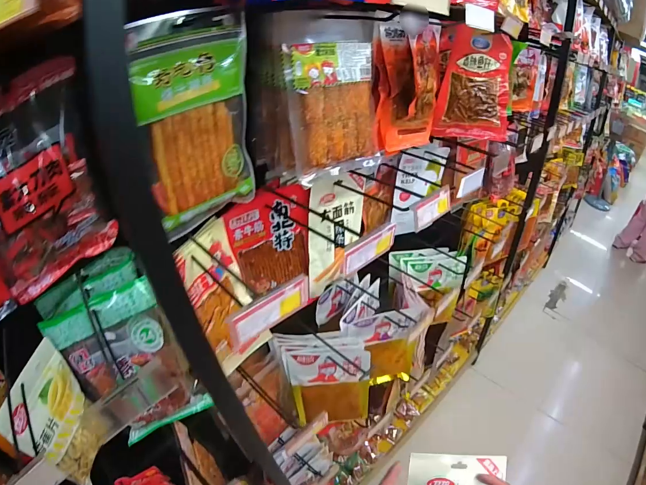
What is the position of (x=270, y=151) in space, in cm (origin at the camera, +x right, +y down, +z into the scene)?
(-8.6, -14.4, 54.8)

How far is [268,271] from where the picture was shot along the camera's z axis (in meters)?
0.685

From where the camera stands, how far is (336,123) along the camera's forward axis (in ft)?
1.623

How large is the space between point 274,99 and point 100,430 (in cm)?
58.4

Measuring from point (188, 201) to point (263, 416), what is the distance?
53.5cm

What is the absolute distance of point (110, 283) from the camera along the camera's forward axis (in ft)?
1.559

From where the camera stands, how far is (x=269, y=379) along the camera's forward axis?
0.721 metres

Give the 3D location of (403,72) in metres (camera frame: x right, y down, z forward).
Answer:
(0.123, -0.291, 0.541)

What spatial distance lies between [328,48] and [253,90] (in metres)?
0.144

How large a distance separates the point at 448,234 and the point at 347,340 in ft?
3.078

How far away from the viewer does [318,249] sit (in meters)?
0.708

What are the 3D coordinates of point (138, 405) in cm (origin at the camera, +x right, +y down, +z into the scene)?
(-31.6, 24.9, 48.0)

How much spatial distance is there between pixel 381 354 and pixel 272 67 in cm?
72.6

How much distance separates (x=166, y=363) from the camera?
494 millimetres

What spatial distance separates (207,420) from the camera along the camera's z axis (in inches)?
29.03

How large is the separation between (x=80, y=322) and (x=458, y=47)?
30.65 inches

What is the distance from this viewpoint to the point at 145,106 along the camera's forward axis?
335mm

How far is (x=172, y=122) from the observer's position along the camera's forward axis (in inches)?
14.36
